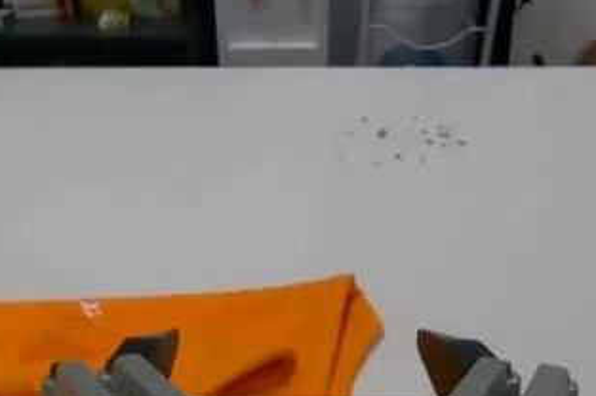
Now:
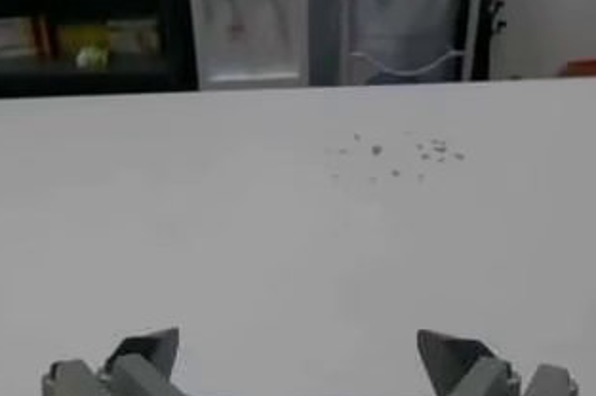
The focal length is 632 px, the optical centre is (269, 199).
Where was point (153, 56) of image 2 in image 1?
[173, 20]
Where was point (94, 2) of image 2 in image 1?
out of view
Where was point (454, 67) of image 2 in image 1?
[474, 42]
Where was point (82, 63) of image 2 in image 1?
[105, 26]
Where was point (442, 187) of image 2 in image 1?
[445, 174]
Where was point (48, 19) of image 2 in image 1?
out of view
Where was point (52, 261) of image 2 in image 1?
[74, 232]
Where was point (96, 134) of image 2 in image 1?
[116, 108]
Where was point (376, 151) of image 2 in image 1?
[382, 134]
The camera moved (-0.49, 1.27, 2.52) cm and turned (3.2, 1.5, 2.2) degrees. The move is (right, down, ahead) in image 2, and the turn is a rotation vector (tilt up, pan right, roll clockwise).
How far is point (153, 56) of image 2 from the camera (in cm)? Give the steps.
In image 1: (173, 20)
Lens distortion: small
Corrected for the turn = (173, 20) rotated by (-3.2, -1.5, -2.2) degrees = (151, 61)
Parallax in y = 61 − 56 = 5 px, too small to triangulate
Estimated depth ≈ 184.1 cm
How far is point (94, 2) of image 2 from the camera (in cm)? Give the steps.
In image 1: out of view, so can't triangulate
Estimated depth ≈ 193.5 cm
